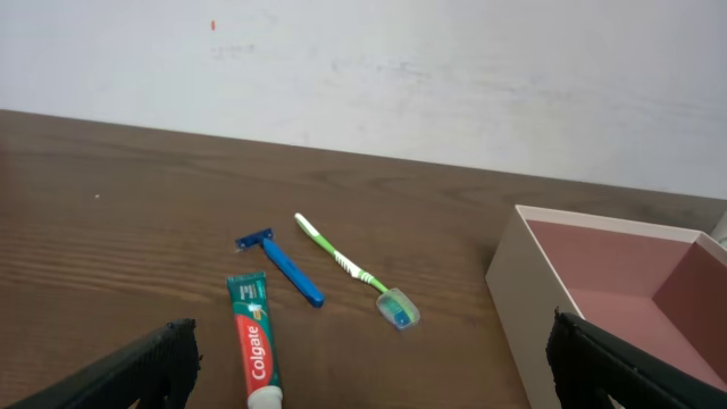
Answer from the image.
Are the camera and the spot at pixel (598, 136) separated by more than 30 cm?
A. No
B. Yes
B

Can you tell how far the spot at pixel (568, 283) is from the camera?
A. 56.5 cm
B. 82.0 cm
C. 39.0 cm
C

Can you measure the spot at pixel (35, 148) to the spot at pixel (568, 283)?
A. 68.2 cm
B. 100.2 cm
A

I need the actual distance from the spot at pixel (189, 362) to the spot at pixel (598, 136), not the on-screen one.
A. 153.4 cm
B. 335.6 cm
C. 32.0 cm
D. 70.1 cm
D

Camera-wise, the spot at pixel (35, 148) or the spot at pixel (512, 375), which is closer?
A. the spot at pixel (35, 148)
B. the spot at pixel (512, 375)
B

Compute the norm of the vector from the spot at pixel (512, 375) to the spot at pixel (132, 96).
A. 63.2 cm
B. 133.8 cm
A

